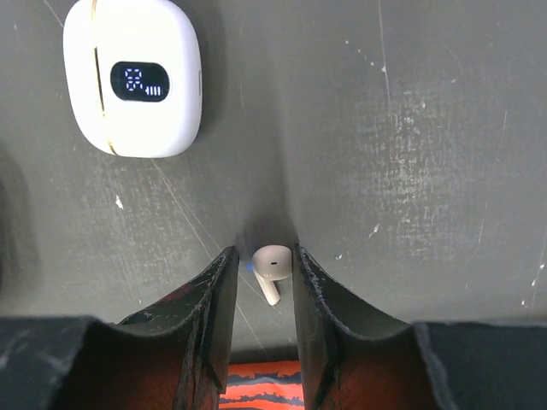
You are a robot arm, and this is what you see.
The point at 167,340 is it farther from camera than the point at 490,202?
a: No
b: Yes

a

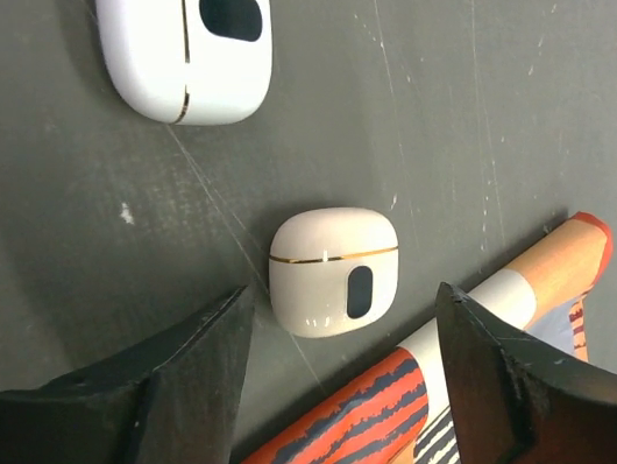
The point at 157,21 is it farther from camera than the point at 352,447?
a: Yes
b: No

b

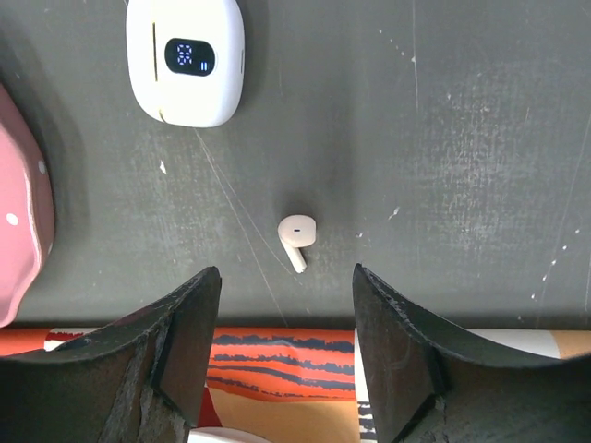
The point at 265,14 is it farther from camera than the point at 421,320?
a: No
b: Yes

b

